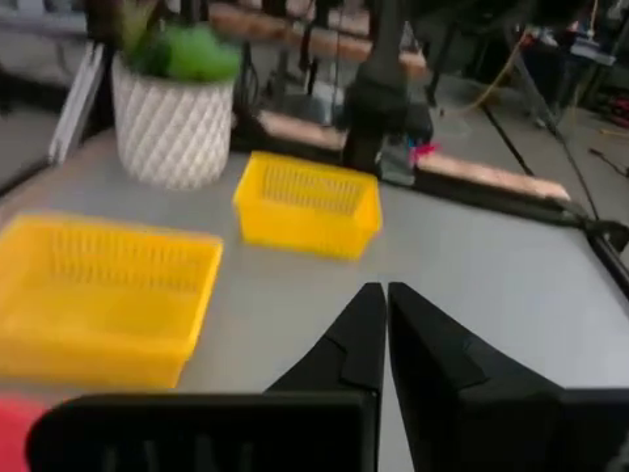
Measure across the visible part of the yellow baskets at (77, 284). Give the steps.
Physical size ≈ 12.6 cm
Edge pixels: (66, 383), (86, 217)
Apparent size = √((86 - 66)² + (383 - 217)²) = 167 px
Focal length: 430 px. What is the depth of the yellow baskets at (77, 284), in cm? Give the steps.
Depth = focal length · physical size / apparent size = 430 · 12.6 / 167 = 32.4 cm
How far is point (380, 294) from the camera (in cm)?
9.9
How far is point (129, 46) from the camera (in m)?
0.452
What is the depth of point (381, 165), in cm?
63.9
